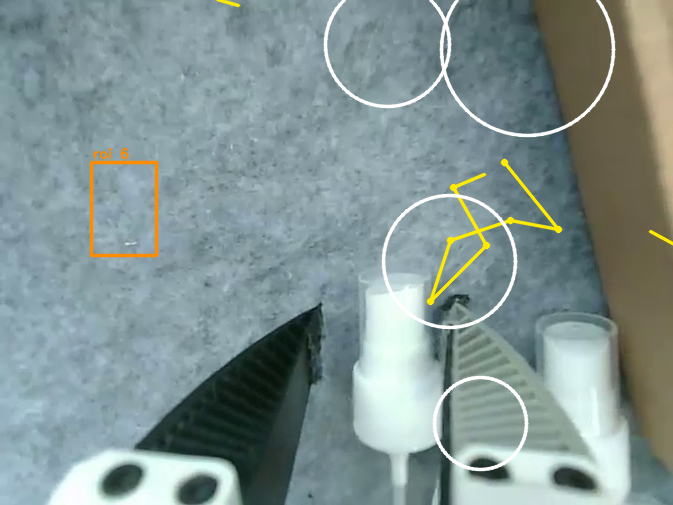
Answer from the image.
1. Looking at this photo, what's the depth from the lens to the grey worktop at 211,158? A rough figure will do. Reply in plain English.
Estimated at 120 mm.
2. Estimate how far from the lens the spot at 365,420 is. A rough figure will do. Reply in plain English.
The spot at 365,420 sits about 109 mm away.
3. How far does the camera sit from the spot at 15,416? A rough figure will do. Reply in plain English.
It's 148 mm away.
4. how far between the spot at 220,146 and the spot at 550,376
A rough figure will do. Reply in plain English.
About 98 mm.
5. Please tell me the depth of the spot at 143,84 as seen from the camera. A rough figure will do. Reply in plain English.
The depth is 117 mm.
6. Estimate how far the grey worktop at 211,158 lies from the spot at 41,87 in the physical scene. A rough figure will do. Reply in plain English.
Around 46 mm.
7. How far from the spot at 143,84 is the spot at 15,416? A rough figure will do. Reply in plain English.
Close to 111 mm.
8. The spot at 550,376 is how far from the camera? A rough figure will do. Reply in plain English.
Maybe 115 mm.
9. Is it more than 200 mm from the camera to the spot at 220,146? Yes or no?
No.
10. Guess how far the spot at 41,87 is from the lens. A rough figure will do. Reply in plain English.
The spot at 41,87 sits about 119 mm away.
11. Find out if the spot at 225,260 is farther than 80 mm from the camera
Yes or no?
Yes.
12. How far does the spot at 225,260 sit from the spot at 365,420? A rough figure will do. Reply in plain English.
About 54 mm apart.
